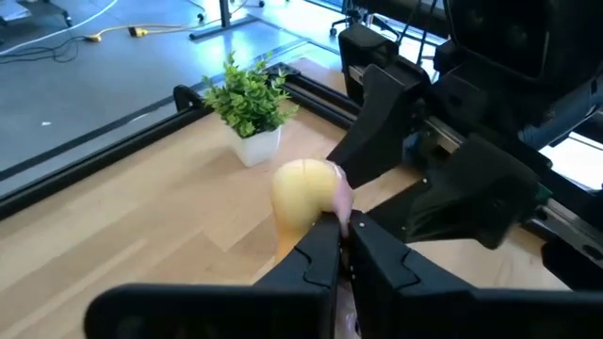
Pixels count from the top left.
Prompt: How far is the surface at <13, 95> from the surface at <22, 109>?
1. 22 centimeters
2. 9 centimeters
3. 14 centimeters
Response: 1

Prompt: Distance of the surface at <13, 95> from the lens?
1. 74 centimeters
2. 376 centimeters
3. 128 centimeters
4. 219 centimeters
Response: 4

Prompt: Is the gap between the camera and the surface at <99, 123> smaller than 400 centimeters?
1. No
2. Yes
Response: 2

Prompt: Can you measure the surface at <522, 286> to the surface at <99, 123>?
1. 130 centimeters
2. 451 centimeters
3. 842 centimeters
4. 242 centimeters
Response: 4

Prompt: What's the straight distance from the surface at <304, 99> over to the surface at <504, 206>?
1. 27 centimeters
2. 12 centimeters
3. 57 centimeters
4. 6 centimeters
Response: 3

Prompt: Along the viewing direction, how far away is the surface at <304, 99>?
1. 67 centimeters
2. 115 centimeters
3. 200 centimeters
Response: 1

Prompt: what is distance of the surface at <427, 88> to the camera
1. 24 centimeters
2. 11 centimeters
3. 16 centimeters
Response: 3

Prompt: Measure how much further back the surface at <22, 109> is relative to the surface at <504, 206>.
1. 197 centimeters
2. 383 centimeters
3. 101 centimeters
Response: 1

